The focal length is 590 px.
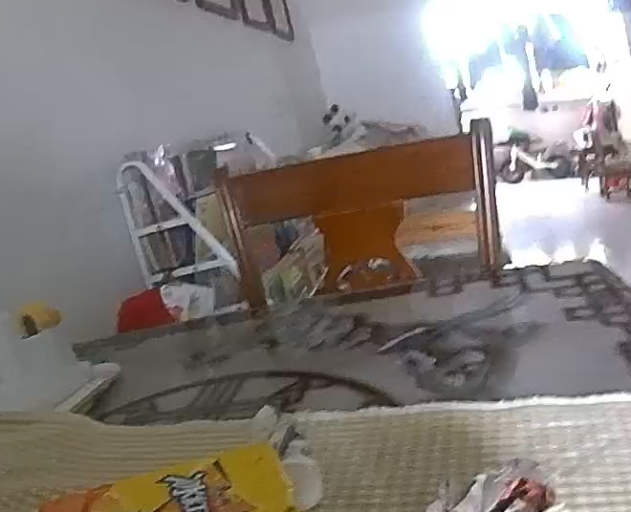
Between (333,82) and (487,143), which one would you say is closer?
(487,143)

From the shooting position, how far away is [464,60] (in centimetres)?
492.3

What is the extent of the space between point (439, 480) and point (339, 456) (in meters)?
0.086

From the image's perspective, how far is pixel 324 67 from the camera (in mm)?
3621

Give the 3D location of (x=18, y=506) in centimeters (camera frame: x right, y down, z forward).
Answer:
(-26.6, 20.3, 43.6)

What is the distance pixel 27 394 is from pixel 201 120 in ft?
4.392

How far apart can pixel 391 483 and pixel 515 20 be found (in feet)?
17.222

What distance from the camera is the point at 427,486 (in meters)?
0.354

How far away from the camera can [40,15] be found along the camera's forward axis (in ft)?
3.521

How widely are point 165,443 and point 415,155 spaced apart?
531 mm

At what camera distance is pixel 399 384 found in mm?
514

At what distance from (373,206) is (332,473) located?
51.8 centimetres

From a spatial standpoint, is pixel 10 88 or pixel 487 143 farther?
pixel 10 88

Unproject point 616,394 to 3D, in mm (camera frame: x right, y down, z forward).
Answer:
(233, 96, 404)

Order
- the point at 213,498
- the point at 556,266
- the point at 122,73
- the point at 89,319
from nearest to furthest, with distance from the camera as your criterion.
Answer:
the point at 213,498 → the point at 556,266 → the point at 89,319 → the point at 122,73

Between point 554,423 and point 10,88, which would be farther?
point 10,88

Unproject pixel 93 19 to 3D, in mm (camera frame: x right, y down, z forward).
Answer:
(-524, -600, 1275)

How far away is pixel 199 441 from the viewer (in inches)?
19.09

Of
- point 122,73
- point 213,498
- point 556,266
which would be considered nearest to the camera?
point 213,498

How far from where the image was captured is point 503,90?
4.951 meters

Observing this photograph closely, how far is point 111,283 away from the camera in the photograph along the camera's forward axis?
3.949ft

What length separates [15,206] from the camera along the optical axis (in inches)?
36.97

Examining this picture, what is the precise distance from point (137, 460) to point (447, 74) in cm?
364.0
